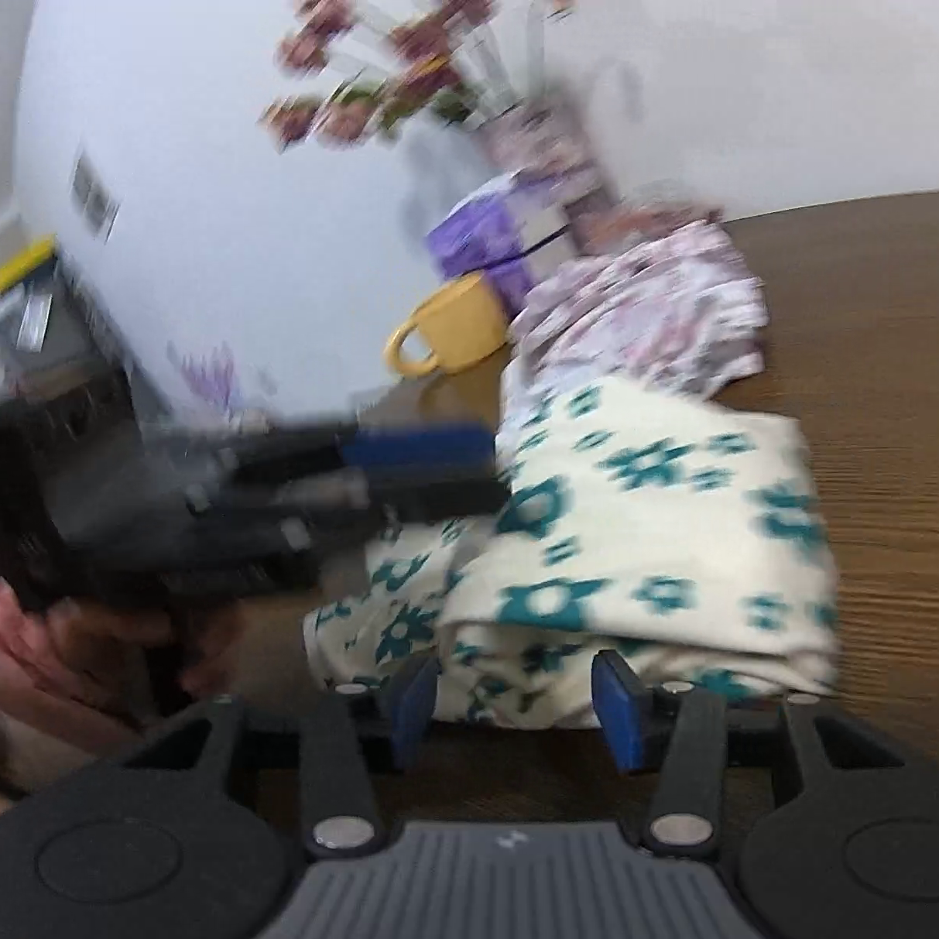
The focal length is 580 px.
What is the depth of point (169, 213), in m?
1.272
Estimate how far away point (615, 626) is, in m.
0.159
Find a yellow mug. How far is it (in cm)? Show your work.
Position in the image: (462, 323)
Edge pixels: (391, 369), (498, 300)
Apparent size = √((498 − 391)² + (369 − 300)²) = 127 px
Physical size ≈ 14.1 cm
Depth = focal length × physical size / apparent size = 580 × 14.1 / 127 = 64.4 cm
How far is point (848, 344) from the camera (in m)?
0.316
